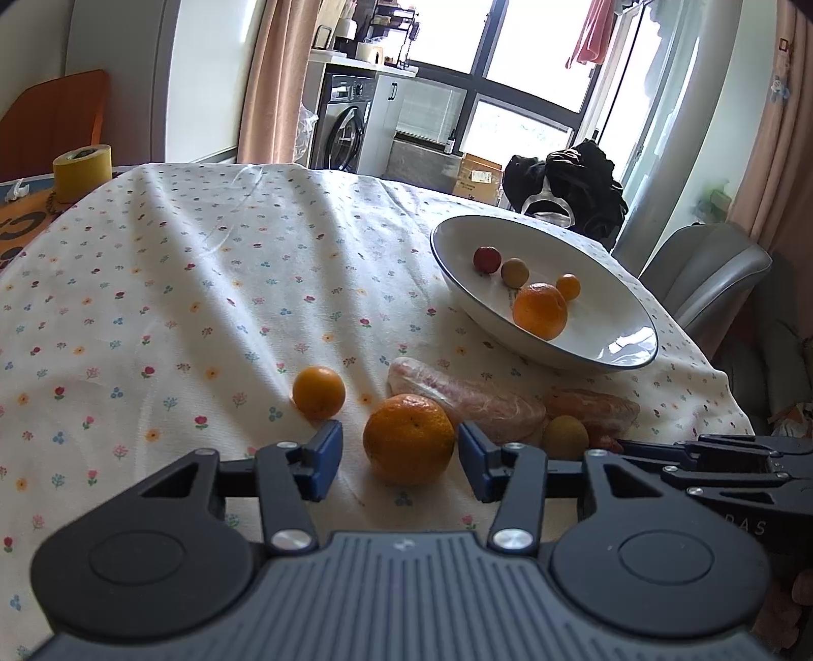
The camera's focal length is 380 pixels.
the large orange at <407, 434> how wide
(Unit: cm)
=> 3.8 cm.
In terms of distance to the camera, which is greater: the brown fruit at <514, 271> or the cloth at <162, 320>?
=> The brown fruit.
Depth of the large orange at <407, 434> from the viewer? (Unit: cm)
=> 15.1 cm.
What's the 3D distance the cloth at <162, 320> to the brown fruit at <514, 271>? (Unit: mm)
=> 273 mm.
